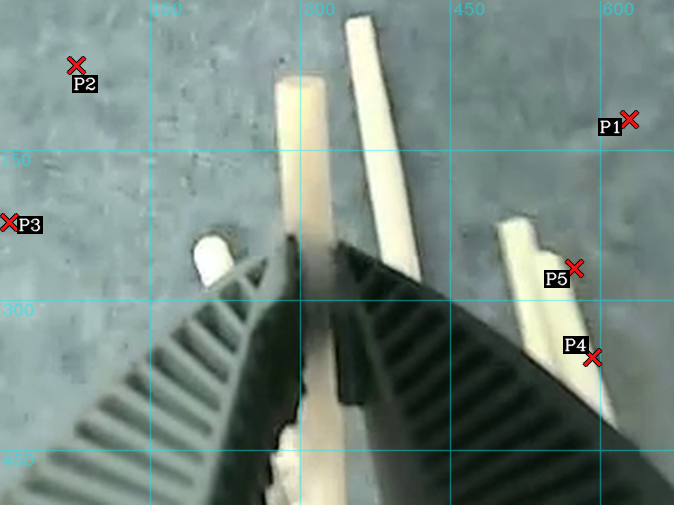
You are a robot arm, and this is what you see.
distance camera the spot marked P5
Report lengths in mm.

194

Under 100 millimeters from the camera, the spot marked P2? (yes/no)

no

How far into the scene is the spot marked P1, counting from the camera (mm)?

191

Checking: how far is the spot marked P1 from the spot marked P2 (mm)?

100

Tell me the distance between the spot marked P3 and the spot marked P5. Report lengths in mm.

101

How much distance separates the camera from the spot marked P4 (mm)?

191

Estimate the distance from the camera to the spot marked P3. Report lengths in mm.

182

